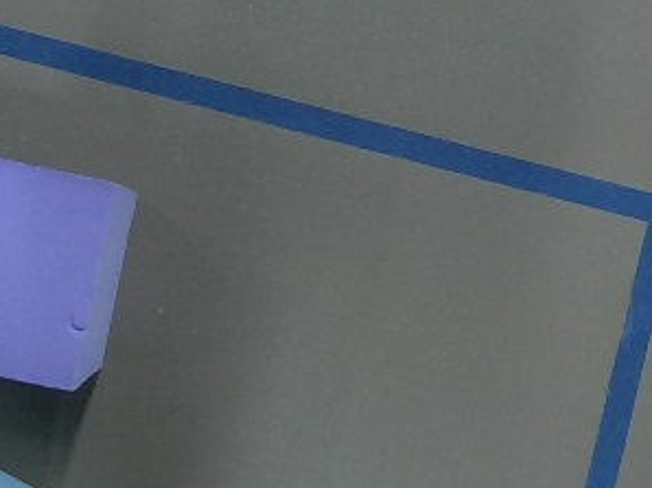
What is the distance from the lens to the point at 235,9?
34.7 centimetres

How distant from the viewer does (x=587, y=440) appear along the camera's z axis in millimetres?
358

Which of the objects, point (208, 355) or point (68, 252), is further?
point (208, 355)

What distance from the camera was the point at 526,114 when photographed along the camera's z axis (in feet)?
1.17

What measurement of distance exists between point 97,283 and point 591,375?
0.17m

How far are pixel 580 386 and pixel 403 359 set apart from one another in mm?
62

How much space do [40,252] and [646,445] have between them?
0.22 metres

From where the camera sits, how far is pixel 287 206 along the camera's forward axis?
13.73 inches

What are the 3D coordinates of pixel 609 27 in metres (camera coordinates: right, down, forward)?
(0.099, -0.076, 0.359)

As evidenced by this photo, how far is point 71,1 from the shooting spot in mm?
341

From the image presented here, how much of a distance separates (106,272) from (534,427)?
158 millimetres

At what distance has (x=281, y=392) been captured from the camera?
0.35 metres

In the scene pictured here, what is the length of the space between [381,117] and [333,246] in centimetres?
4.8

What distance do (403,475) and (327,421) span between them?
0.03 m

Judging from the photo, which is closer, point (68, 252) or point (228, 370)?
point (68, 252)

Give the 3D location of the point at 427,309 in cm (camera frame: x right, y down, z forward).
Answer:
(3.5, 2.2, 35.3)

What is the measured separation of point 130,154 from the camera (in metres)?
0.34

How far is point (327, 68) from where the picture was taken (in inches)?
13.77

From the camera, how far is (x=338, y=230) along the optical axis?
13.79 inches

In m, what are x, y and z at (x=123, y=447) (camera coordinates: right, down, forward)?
(-0.069, 0.069, 0.344)
